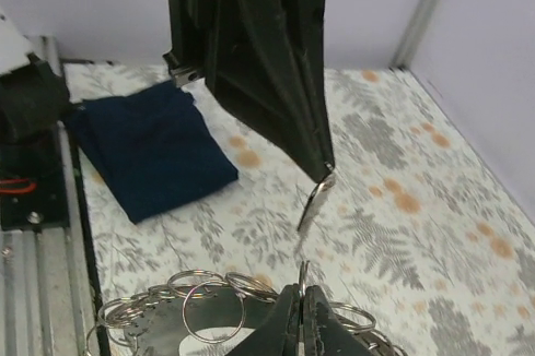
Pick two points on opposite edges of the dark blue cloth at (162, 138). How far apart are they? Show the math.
Physical span: about 16.0 cm
Opposite edges: (102, 176), (200, 116)
Apparent span = sqrt((200 - 102)^2 + (176 - 116)^2) = 115 px
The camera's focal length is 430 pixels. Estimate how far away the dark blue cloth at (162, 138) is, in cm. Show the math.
Distance = focal length * physical span / apparent span = 430 * 16.0 / 115 = 59.8 cm
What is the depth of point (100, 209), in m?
0.535
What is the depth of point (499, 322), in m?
0.602
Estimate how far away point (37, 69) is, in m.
0.437
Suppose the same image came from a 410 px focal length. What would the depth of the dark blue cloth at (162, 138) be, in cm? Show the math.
Distance = focal length * physical span / apparent span = 410 * 16.0 / 115 = 57.0 cm
